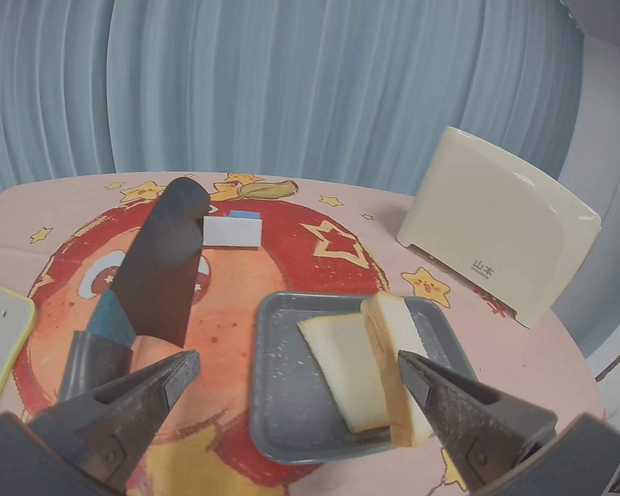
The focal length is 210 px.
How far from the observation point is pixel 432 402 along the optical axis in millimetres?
63

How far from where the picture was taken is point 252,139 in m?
0.781

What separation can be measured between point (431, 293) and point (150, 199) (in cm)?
38.3

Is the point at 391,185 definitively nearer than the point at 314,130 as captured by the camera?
No

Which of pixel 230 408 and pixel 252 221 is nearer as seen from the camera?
pixel 230 408

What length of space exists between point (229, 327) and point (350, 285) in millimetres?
112

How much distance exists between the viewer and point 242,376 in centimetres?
10.8

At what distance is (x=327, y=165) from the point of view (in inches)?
36.36

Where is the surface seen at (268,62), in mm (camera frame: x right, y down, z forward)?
(-137, -680, 612)

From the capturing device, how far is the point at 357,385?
0.107m

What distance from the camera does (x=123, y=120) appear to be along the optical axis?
56.8cm

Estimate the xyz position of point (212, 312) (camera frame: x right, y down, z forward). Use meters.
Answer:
(-0.070, 0.047, 0.139)

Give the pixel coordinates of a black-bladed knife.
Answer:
(162, 268)

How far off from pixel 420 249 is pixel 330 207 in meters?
0.148

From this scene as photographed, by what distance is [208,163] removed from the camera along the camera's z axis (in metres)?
0.799

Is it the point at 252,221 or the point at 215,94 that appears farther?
the point at 215,94

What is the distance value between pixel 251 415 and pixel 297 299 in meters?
0.084

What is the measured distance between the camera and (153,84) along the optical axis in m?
0.543
